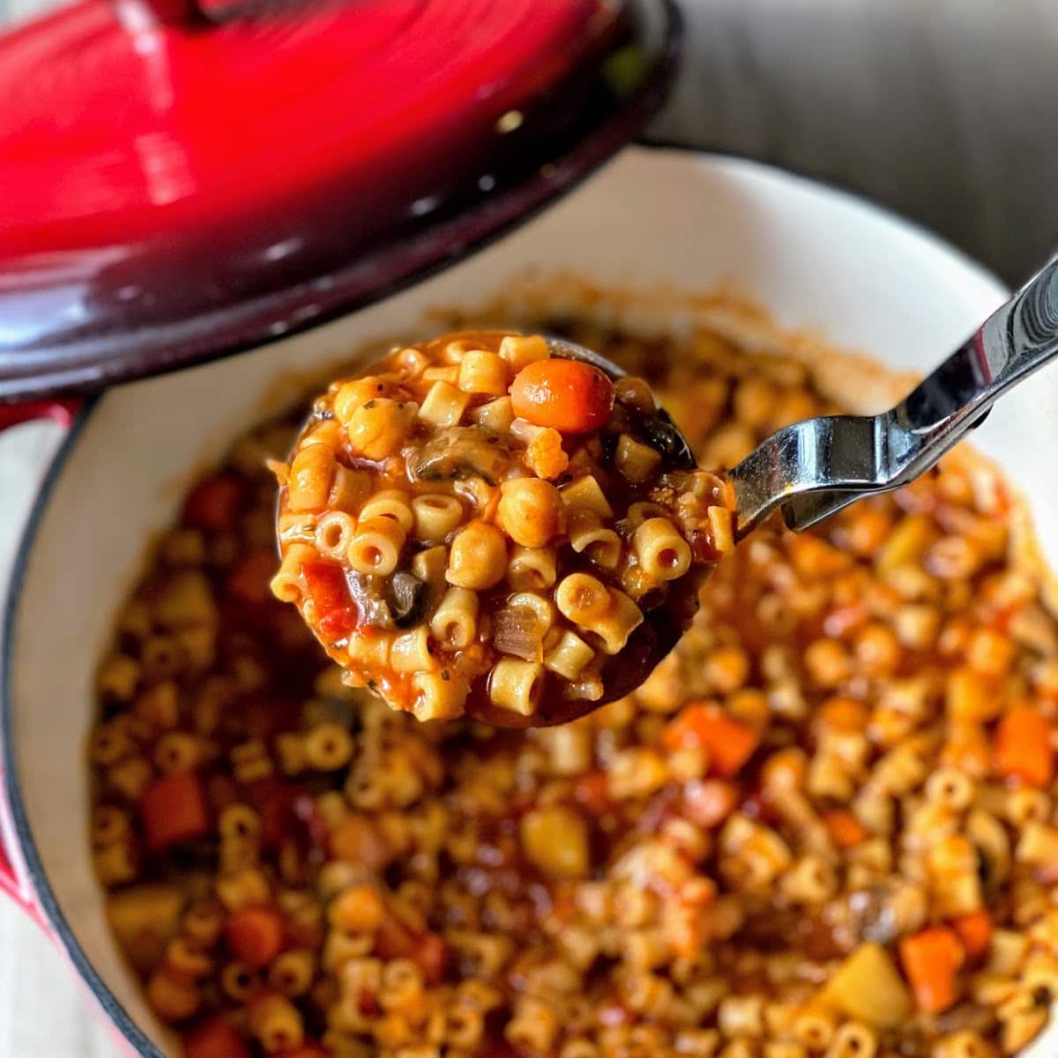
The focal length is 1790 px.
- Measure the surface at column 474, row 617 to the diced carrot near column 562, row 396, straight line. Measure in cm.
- 4 centimeters
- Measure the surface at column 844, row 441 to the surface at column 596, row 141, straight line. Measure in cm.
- 10 centimeters
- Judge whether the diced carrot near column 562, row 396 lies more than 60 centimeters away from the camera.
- Nope
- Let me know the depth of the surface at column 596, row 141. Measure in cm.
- 36 centimeters
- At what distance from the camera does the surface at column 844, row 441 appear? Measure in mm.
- 303 millimeters
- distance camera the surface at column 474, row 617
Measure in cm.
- 31 centimeters
